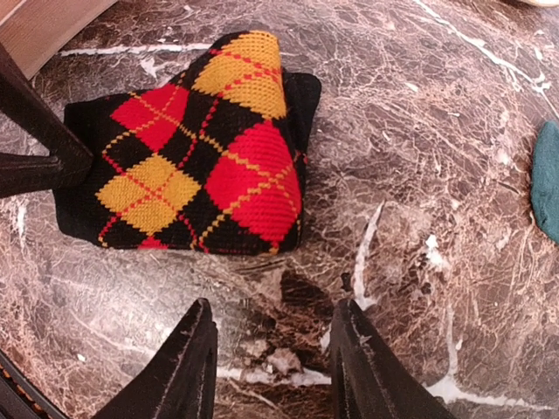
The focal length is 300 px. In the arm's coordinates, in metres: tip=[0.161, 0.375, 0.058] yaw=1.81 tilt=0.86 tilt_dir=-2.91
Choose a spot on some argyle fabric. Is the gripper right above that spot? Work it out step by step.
Argyle fabric: pixel (201, 161)
Going straight down, the gripper lands at: (274, 306)
Offset right in the image ≈ -0.026 m
Offset up in the image ≈ 0.052 m
Image right, in the arm's axes = (cos(yaw), sin(yaw)) = (cos(1.81), sin(1.81)) = (-0.237, 0.972)
Image up, in the arm's axes = (-sin(yaw), cos(yaw)) = (-0.972, -0.237)
Move = offset right · image right + offset up · image up = -0.026 · (-0.237, 0.972) + 0.052 · (-0.972, -0.237) = (-0.044, -0.038) m
New position = tip + move = (0.161, 0.375) + (-0.044, -0.038) = (0.117, 0.337) m
Length of the move = √((-0.044)² + (-0.038)²) = 0.058 m
Lined up (within 0.02 m)? 0.058 ≥ 0.02, so no
